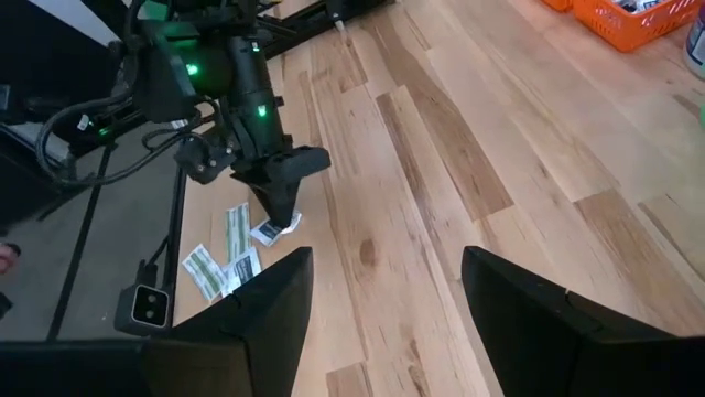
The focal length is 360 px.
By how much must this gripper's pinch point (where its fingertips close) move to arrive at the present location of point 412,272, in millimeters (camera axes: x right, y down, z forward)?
(42, 54, 236)

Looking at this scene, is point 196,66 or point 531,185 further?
point 531,185

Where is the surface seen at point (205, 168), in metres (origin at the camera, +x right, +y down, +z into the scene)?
(-0.152, -0.030, 0.353)

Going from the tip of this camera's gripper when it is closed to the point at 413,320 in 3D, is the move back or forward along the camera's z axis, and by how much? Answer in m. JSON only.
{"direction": "forward", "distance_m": 0.212}

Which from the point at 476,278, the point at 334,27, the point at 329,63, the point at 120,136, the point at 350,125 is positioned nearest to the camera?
the point at 476,278

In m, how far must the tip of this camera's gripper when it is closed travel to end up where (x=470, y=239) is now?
0.252

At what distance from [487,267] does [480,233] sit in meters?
0.267

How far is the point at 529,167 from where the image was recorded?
358mm

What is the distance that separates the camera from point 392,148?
435mm

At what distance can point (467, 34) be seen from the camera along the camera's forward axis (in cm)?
49.4

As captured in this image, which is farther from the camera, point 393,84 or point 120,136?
point 120,136

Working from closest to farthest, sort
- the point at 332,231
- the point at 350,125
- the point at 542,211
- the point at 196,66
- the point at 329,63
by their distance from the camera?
the point at 196,66 → the point at 542,211 → the point at 332,231 → the point at 350,125 → the point at 329,63

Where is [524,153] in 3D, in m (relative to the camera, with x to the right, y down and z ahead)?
(0.172, -0.046, 0.367)

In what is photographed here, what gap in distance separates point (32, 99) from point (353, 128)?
1.910 ft

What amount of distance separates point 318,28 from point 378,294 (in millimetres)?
488

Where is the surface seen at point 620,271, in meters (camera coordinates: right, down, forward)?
(0.210, 0.059, 0.283)

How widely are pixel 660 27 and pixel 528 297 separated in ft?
1.481

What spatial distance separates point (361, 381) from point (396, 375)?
1.23 inches

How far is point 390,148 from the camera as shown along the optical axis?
1.431ft

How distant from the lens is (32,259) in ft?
7.106

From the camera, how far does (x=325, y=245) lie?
15.62 inches

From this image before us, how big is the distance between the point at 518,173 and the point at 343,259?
200mm

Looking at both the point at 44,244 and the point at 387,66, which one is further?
the point at 44,244

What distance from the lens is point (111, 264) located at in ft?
6.117

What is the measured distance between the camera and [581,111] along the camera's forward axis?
0.369 m

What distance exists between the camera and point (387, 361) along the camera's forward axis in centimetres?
31.1

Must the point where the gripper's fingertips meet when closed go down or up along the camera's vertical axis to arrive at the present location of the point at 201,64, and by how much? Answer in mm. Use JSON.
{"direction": "up", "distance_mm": 133}
